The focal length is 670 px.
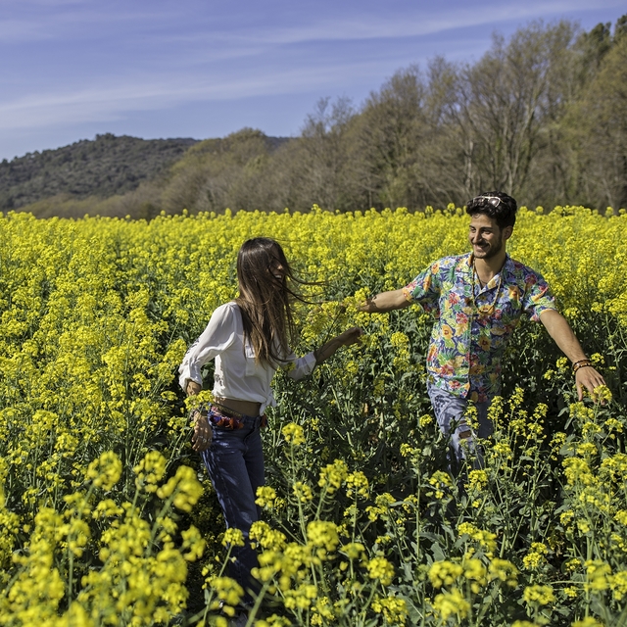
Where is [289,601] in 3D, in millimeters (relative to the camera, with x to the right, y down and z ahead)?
(-73, 878, 2059)

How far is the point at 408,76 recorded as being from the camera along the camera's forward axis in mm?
33219

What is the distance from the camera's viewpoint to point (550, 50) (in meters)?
26.2

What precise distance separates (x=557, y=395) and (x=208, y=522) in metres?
2.51

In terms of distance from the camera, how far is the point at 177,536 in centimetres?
383

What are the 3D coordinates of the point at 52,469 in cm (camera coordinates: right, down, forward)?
(-134, 80, 347)

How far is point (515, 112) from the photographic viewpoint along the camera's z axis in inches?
1075

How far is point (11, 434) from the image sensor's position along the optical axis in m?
3.63

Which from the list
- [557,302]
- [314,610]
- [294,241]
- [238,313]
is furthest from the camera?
[294,241]

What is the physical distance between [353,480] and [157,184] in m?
57.8

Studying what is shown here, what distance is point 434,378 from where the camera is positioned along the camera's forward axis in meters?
3.86

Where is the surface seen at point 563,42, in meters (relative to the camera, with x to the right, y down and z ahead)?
(9.74, -10.54, 26.23)

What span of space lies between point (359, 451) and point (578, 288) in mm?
2488

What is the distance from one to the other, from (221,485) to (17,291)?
392 cm

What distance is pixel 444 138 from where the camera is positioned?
28.7 metres

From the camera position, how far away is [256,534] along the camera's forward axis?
7.95 ft

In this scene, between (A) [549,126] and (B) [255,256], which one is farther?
(A) [549,126]

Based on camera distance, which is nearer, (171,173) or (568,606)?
(568,606)

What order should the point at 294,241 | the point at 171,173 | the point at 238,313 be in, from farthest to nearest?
the point at 171,173
the point at 294,241
the point at 238,313

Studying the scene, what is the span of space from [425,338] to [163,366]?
2098 mm

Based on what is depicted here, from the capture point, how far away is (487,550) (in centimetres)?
250

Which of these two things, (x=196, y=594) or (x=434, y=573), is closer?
(x=434, y=573)

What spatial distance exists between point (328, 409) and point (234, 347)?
3.52ft
